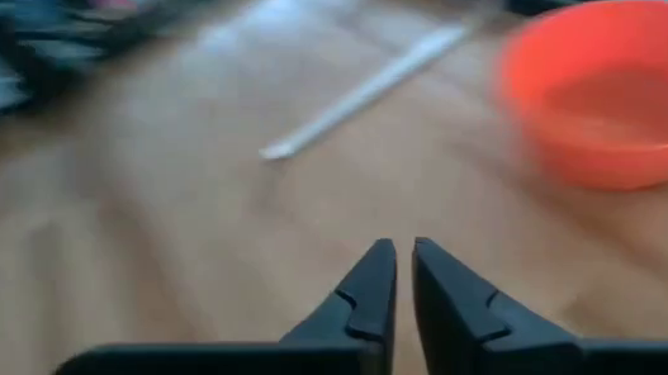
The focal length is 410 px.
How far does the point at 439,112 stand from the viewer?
0.945ft

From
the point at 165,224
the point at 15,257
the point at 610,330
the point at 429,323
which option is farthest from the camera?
the point at 15,257

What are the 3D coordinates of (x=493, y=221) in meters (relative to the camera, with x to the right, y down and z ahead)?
(0.086, 0.018, 0.220)

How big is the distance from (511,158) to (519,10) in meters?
0.160

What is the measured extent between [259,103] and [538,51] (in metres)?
0.226

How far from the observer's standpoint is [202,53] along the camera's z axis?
0.469 m

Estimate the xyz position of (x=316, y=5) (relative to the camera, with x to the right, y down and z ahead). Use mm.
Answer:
(-18, -199, 460)

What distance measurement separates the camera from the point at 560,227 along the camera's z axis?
204 millimetres

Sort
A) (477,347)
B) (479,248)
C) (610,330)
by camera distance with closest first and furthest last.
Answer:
(477,347)
(610,330)
(479,248)

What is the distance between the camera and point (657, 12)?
21.8 cm

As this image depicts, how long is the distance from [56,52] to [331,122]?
369mm

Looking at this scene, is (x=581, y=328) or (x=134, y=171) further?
(x=134, y=171)

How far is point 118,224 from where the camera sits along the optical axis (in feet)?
1.055

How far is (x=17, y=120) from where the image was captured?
499 millimetres

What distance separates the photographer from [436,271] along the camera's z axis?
84mm

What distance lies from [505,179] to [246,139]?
20.0 centimetres

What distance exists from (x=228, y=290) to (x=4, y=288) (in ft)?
0.610

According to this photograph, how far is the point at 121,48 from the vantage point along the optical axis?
1.710ft

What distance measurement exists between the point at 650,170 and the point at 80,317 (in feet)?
1.082

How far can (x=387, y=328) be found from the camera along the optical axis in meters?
0.065

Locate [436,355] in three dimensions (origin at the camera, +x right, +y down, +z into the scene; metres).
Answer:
(0.020, 0.033, 0.081)

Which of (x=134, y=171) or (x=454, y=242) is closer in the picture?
(x=454, y=242)

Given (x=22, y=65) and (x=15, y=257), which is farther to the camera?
(x=22, y=65)
